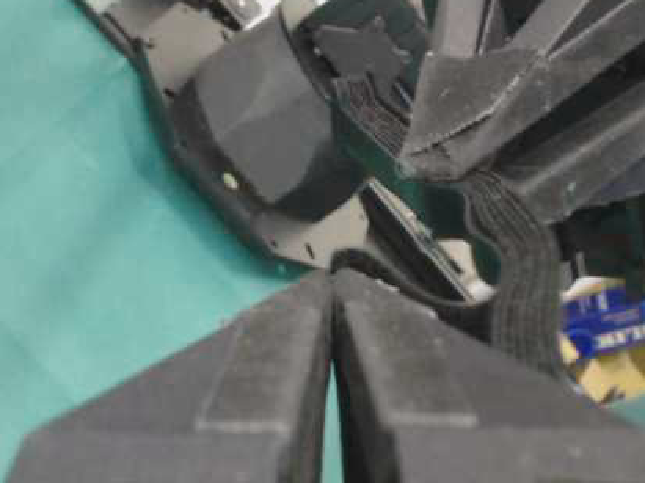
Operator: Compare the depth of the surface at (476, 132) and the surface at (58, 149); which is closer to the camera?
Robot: Should be the surface at (476, 132).
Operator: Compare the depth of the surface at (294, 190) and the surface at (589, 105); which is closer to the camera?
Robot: Should be the surface at (589, 105).
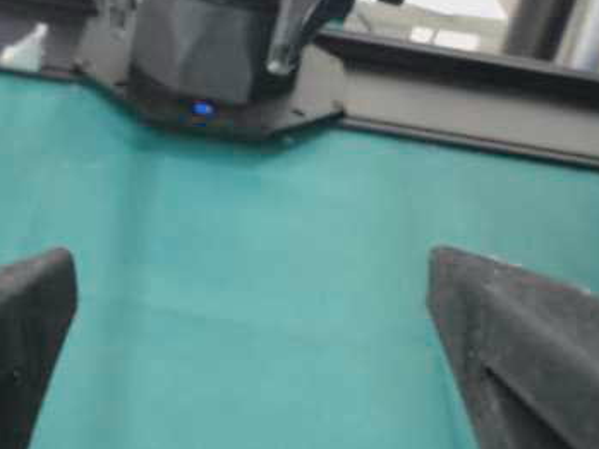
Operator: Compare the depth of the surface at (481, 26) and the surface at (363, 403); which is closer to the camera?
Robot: Should be the surface at (363, 403).
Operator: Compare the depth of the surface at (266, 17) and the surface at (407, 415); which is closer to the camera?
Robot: Should be the surface at (407, 415).
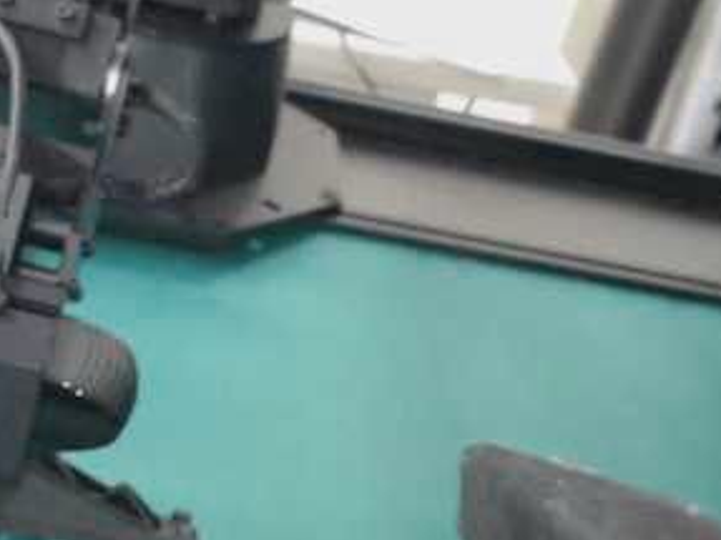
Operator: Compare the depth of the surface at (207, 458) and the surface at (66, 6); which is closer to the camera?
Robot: Should be the surface at (66, 6).
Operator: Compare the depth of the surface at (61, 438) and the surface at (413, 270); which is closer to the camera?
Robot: Should be the surface at (61, 438).
